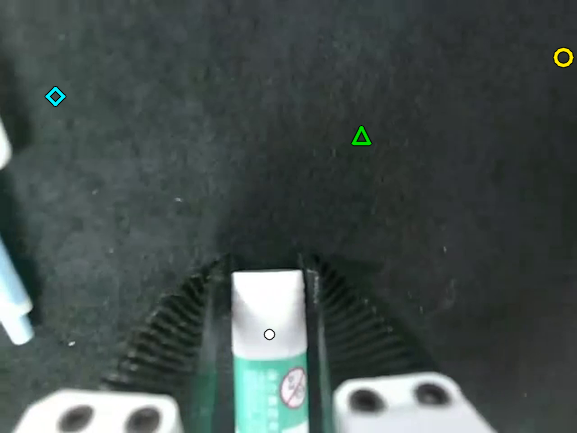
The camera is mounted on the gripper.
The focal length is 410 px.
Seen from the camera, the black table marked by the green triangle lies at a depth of eleven centimetres.
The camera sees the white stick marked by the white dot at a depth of twelve centimetres.
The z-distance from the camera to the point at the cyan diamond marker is ten centimetres.
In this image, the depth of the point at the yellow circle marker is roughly ten centimetres.
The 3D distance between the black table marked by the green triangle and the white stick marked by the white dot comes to six centimetres.
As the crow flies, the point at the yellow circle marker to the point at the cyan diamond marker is twelve centimetres.
